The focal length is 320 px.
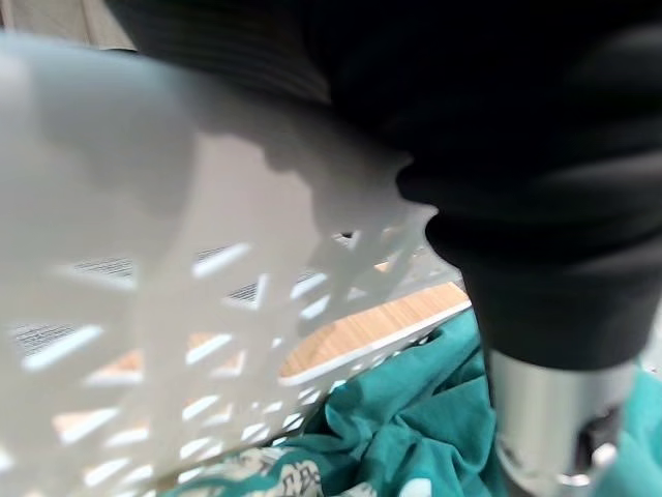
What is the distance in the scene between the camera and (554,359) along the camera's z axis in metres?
0.064

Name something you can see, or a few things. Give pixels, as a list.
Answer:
- teal cloth [414,425]

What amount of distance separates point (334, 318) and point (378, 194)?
0.045 meters

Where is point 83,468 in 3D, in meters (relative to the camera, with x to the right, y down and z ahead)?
(-0.066, 0.052, 0.083)

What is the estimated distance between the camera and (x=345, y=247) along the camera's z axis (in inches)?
3.31

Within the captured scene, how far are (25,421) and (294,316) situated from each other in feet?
0.195

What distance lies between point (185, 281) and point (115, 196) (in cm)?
2.1

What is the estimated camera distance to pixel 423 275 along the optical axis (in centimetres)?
12.7

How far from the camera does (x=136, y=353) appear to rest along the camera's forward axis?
6.8cm

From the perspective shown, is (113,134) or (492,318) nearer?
(113,134)

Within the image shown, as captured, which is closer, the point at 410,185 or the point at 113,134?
the point at 113,134

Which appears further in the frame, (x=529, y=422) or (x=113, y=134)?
(x=529, y=422)

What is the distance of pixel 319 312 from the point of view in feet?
0.322

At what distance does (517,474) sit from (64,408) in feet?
0.340

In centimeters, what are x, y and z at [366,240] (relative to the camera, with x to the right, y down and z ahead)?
(0.8, -0.7, 8.7)

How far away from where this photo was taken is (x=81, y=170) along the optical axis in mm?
42

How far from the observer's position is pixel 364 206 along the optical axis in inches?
3.04

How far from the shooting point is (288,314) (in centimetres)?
9.0
